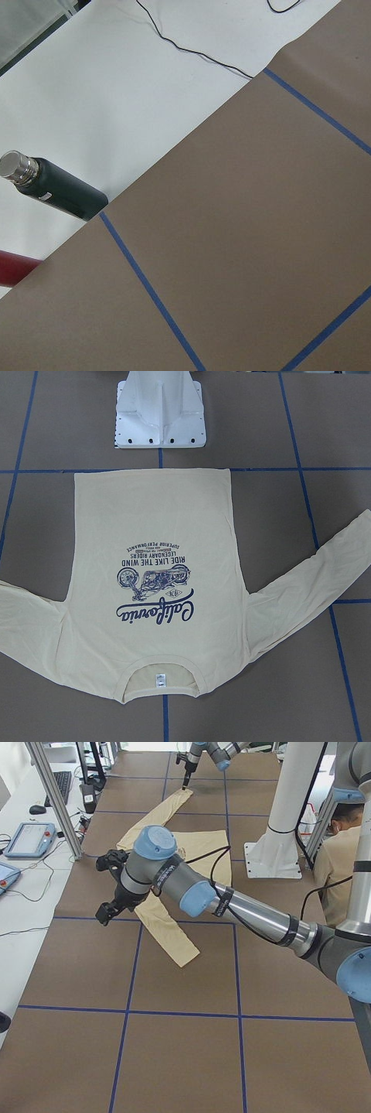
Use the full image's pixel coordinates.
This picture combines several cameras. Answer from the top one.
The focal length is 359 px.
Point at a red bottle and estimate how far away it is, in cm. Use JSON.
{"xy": [8, 271], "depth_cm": 64.9}
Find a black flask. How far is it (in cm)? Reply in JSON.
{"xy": [50, 188], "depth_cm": 63.2}
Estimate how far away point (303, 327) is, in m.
0.49
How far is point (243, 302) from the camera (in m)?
0.53
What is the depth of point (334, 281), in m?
0.51
